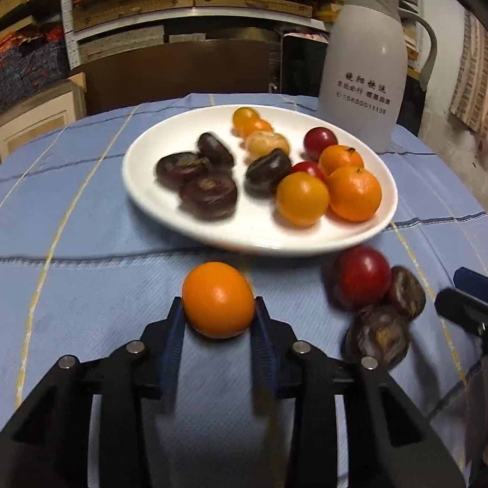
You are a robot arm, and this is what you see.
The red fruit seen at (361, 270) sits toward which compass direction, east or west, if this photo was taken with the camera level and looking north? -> east
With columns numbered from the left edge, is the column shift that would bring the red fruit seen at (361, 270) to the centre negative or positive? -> negative
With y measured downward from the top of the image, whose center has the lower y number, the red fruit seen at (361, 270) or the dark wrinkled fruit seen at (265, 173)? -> the dark wrinkled fruit
